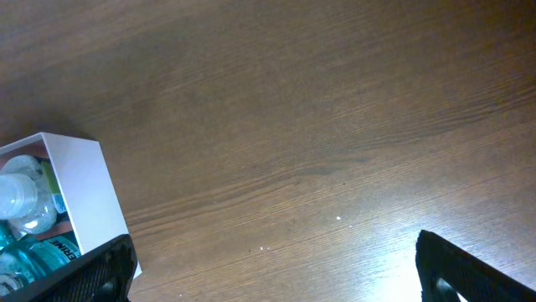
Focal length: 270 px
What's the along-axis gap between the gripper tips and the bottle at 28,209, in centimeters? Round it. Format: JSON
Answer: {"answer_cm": 14}
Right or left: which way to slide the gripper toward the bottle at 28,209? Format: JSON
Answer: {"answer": "left"}
